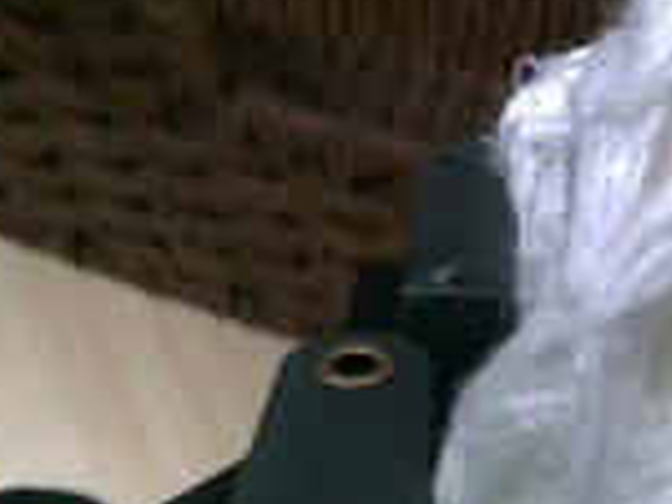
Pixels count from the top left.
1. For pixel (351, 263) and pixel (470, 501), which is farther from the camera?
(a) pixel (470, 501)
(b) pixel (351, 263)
b
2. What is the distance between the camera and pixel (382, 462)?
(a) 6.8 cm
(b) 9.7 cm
a
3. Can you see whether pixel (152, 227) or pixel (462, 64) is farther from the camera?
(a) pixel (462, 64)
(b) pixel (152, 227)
b
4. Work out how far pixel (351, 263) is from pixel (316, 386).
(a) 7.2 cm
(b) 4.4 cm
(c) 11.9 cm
c
